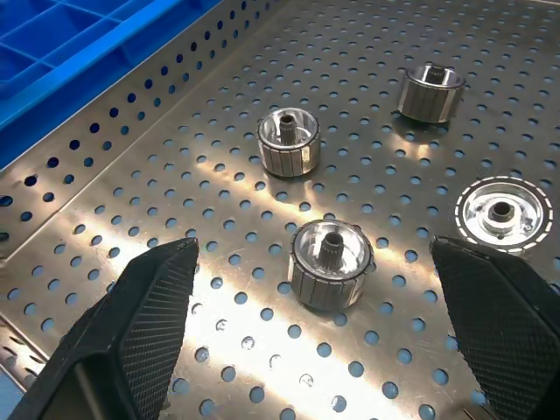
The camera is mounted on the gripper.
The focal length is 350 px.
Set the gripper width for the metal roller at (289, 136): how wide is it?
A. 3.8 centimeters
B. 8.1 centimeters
A
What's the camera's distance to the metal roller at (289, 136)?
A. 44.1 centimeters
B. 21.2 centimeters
B
